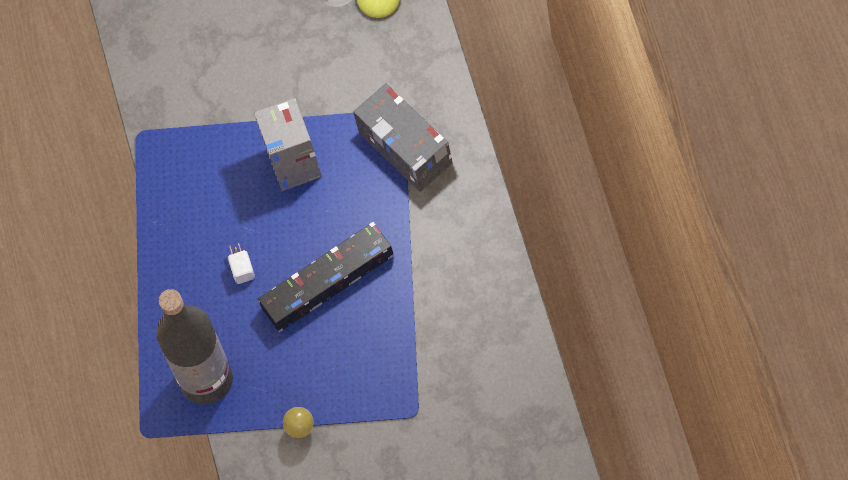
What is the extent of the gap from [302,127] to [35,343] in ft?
3.543

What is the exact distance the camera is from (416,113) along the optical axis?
4697mm

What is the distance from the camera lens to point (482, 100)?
564.9 centimetres

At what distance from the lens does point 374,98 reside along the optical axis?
4.712 metres

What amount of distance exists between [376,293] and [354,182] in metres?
0.174

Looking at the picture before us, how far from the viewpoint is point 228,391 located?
4643 millimetres

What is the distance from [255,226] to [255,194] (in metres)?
0.050

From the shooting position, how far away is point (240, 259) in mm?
4686

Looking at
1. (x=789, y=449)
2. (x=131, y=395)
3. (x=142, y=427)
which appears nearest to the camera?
(x=789, y=449)

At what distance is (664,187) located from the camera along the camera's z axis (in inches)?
176.80

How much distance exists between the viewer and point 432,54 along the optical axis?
4816 mm

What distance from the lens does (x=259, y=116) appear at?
4.659m

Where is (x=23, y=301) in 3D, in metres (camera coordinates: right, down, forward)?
(-0.671, 0.103, 5.588)

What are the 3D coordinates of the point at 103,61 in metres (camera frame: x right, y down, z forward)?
(-0.552, -0.307, 5.747)

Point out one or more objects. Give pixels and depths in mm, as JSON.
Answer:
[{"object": "ball", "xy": [298, 422], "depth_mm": 4572}, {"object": "plug", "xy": [241, 266], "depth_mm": 4681}]

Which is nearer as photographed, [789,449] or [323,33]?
[789,449]

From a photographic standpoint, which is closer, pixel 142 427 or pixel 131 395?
pixel 142 427

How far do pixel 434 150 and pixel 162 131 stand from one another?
16.36 inches
